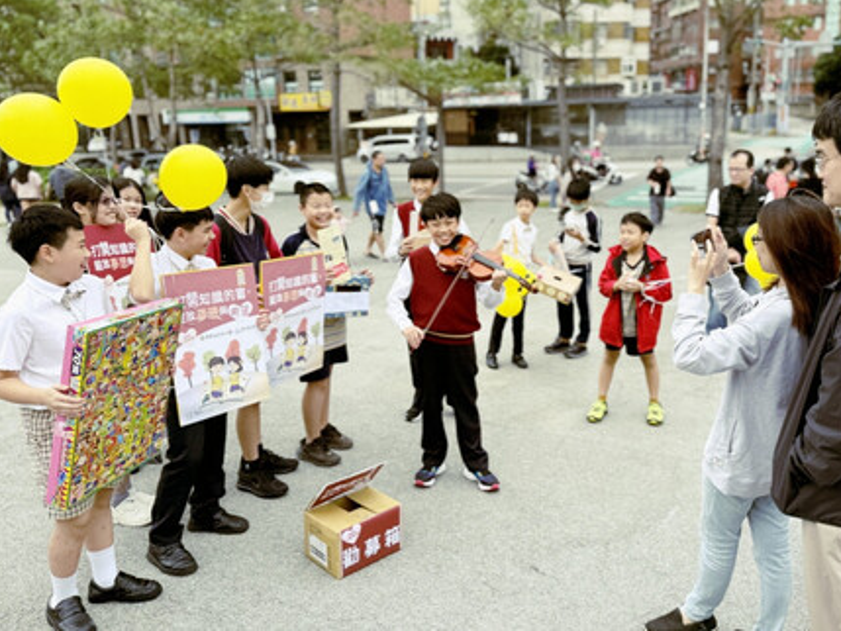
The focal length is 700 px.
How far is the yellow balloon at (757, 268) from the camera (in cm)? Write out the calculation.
Opposite edges: (745, 254), (771, 286)
Real size ≈ 18.8 cm
Size in pixels = sqrt((771 - 745)^2 + (286 - 254)^2) = 41 px
Depth = focal length * real size / size in pixels = 700 * 18.8 / 41 = 321.0 cm
